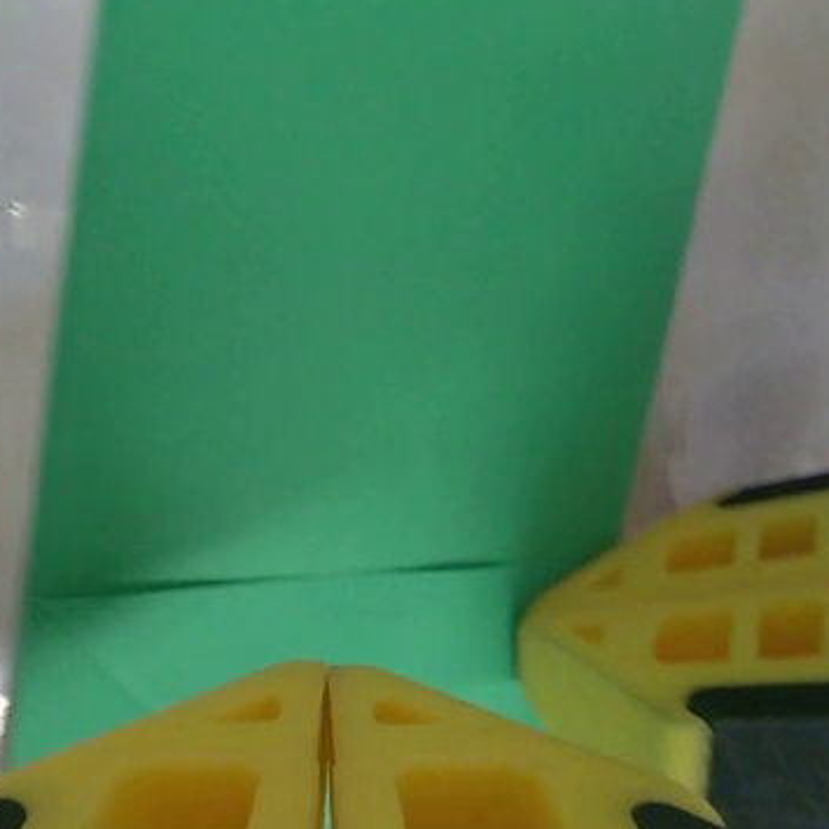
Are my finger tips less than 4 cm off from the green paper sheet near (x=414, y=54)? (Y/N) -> N.
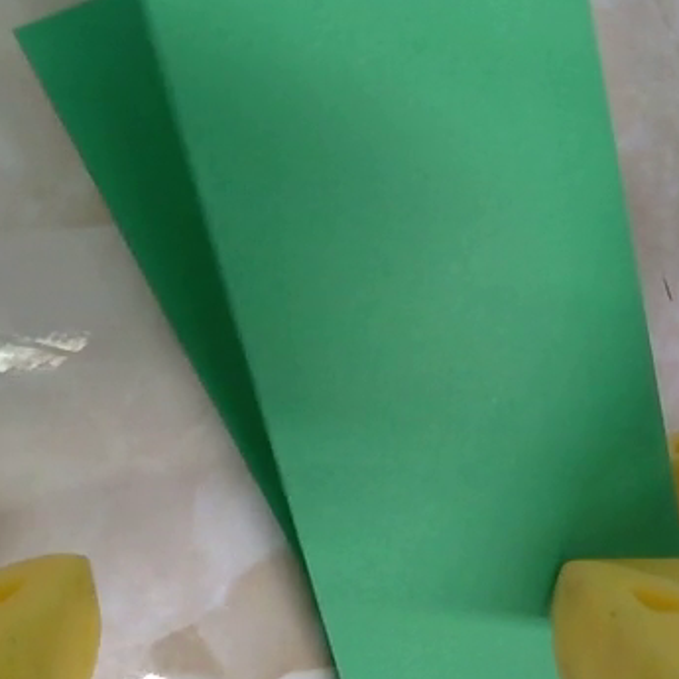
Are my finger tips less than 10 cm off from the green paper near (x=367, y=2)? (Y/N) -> Y.
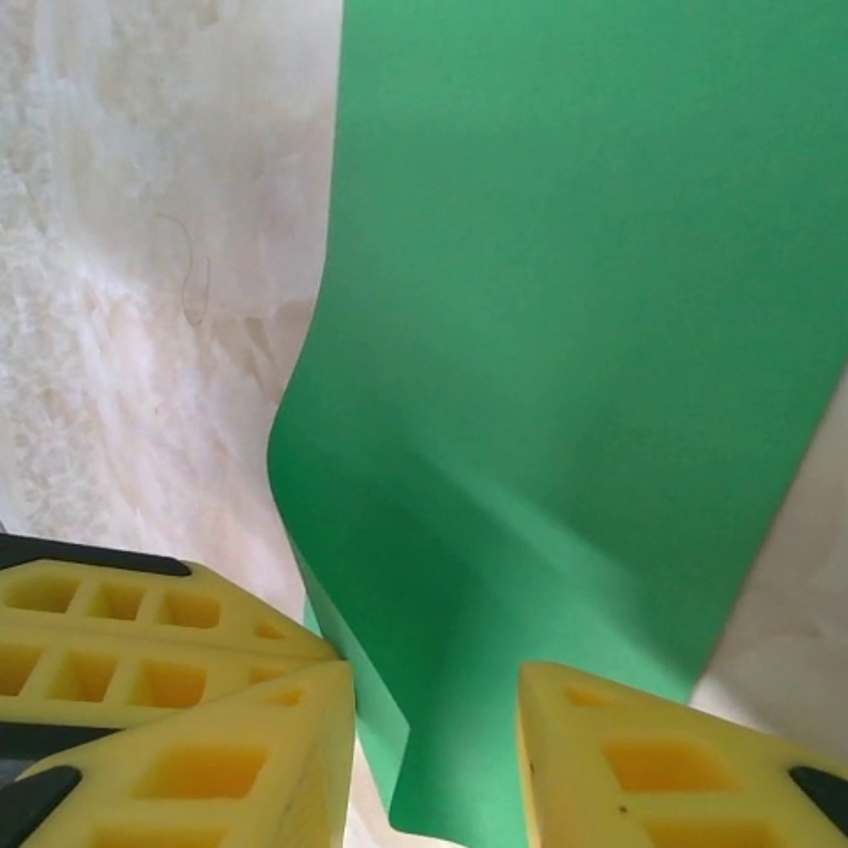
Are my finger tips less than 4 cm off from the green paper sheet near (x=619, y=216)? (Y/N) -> N.
